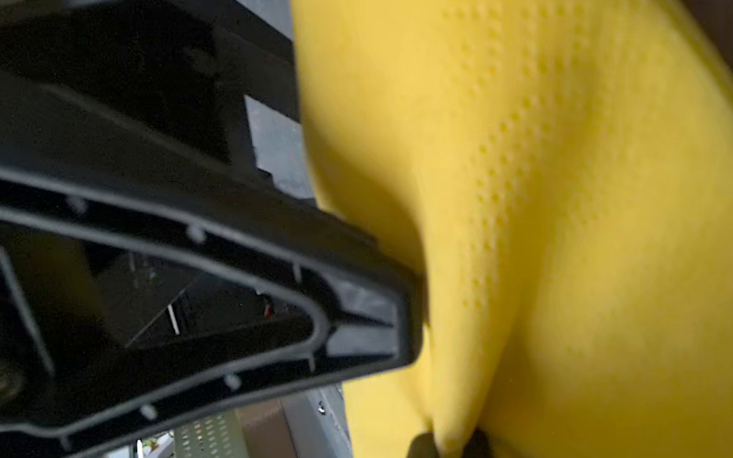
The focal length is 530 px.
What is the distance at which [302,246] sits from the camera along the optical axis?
77 millimetres

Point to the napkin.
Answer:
(568, 127)

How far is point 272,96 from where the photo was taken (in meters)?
0.124

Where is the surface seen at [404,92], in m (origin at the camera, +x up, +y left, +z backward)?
(0.017, -0.005, -0.070)

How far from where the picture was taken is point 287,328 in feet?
0.293

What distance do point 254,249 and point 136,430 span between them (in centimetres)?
4.1

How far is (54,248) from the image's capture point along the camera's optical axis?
9.8cm

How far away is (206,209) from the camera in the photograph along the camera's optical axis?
78 millimetres

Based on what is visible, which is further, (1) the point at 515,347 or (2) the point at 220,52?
(2) the point at 220,52

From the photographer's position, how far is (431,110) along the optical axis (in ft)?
0.219

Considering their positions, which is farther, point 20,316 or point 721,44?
point 20,316

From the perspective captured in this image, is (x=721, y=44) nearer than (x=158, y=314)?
Yes

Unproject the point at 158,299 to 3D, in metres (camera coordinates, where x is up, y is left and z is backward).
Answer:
(-0.014, 0.047, -0.136)

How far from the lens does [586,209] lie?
0.201ft

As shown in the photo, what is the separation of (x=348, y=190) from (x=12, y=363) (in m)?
0.064

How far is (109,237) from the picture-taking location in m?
0.083

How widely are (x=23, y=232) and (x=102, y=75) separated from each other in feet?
0.123
